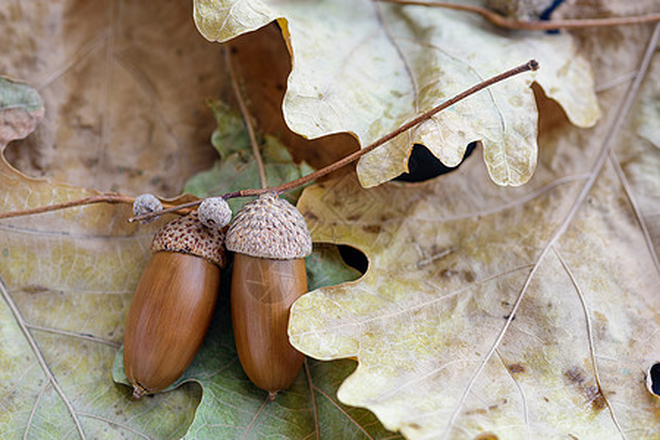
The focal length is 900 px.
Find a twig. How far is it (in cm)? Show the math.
Pixel: (367, 148)
Opposite edges: (129, 219), (537, 66)
Apparent size = √((537 − 129)² + (219 − 66)²) = 436 px
Actual size ≈ 7.4 cm
Distance from the camera = focal length × actual size ÷ apparent size = 900 × 7.4 ÷ 436 = 15.3 cm
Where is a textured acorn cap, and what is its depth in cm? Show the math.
Pixel: (270, 229)
Opposite edges: (232, 225), (310, 236)
Apparent size = √((310 − 232)² + (236 − 225)²) = 79 px
Actual size ≈ 1.4 cm
Distance from the camera = focal length × actual size ÷ apparent size = 900 × 1.4 ÷ 79 = 15.9 cm
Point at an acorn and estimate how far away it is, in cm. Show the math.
Pixel: (267, 288)
Opposite edges: (269, 192), (270, 396)
Apparent size = √((270 − 269)² + (396 − 192)²) = 204 px
Actual size ≈ 3.6 cm
Distance from the camera = focal length × actual size ÷ apparent size = 900 × 3.6 ÷ 204 = 15.9 cm
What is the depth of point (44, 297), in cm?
16.7
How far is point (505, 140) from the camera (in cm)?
16.0
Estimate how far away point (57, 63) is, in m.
0.190
